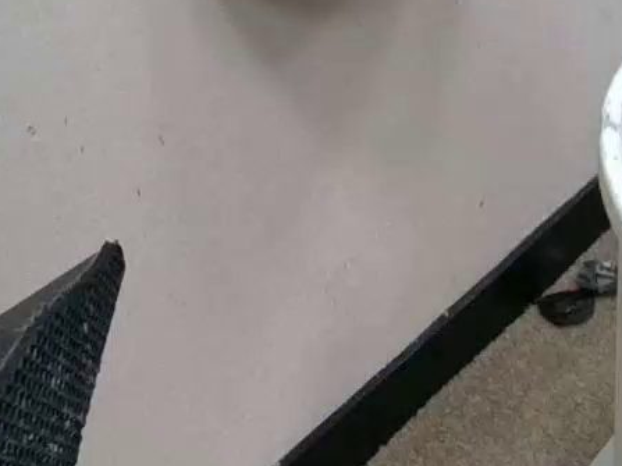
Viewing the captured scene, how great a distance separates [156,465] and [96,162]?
0.187m

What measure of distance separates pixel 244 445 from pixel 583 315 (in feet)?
1.210

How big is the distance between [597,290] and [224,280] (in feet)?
1.382

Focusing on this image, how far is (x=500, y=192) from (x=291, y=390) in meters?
0.270

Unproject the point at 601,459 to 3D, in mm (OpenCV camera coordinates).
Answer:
(248, 144, 564)

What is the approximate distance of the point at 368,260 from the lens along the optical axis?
0.610 m

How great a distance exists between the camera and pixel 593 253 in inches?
30.05

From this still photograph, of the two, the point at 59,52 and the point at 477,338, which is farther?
the point at 477,338

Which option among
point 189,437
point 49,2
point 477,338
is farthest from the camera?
point 477,338

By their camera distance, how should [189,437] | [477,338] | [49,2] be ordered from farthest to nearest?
[477,338] → [189,437] → [49,2]

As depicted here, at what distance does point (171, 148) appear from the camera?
1.602 ft

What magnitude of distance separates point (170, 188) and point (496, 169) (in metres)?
0.344

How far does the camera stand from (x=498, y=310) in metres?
0.706

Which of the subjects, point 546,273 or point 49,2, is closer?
point 49,2

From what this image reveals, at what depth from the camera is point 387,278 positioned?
0.627 m

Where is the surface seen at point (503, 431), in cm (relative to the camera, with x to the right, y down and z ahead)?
(17.8, 13.8, 61.8)

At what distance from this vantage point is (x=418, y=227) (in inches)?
24.95

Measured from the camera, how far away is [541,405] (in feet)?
2.048

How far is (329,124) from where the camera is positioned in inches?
21.95

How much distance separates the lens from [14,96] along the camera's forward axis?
426 millimetres

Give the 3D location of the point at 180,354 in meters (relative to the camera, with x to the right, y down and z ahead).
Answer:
(-0.099, 0.070, 0.526)

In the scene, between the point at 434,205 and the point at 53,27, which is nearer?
the point at 53,27

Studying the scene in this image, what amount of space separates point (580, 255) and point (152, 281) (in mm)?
502
